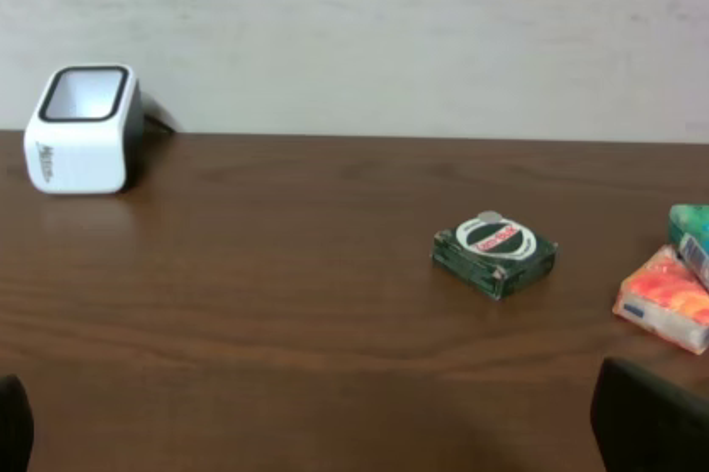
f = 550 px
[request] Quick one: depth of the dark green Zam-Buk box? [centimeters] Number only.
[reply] 38.4
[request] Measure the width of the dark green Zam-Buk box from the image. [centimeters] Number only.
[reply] 7.1
